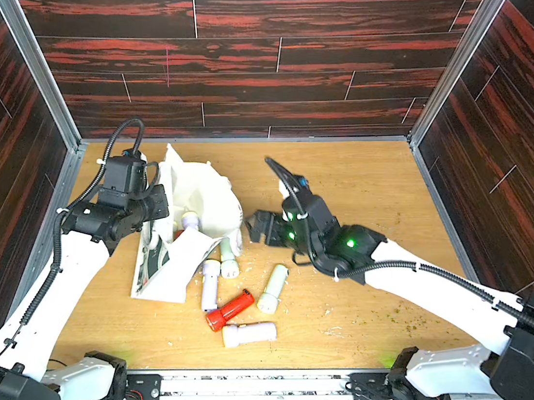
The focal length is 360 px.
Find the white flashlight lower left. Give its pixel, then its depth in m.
(210, 284), 0.869 m
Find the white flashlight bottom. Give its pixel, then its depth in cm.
(234, 335), 80.5 cm
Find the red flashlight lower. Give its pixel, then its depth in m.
(216, 318), 0.814 m
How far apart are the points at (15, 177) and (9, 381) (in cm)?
67.6
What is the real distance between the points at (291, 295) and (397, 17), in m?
0.756
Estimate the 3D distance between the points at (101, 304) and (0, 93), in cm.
56.9
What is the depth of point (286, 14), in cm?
89.6
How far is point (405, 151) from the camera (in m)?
1.196
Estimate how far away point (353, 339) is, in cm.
82.4
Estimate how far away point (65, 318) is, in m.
0.459
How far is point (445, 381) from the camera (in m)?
0.571
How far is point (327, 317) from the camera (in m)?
0.857
